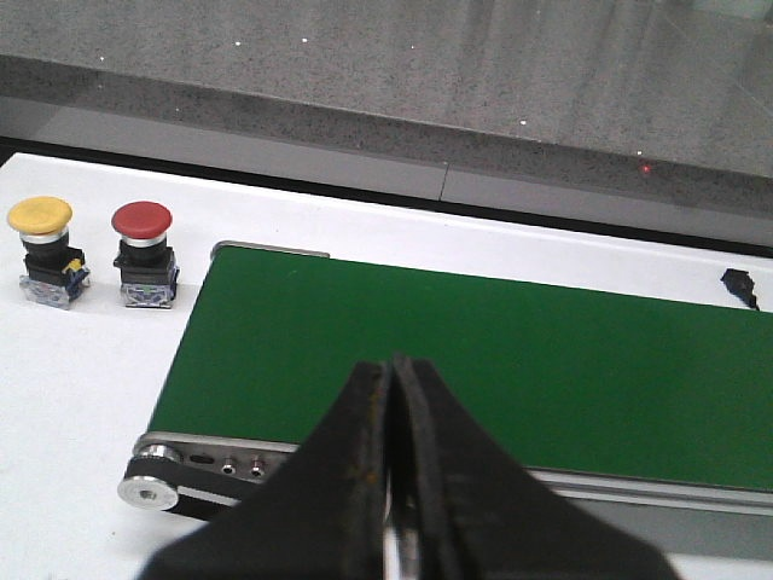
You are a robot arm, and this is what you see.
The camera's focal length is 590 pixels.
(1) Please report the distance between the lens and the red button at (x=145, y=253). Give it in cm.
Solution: Looks like 41.6 cm.
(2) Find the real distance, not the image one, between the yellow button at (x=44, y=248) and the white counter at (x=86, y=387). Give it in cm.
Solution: ~9.9 cm
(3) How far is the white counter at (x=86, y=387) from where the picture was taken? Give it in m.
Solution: That's 0.387 m.
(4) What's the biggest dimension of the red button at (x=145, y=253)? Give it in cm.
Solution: Around 8.1 cm, longest side.
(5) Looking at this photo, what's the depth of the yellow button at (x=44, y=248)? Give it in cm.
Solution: 40.5 cm or so.
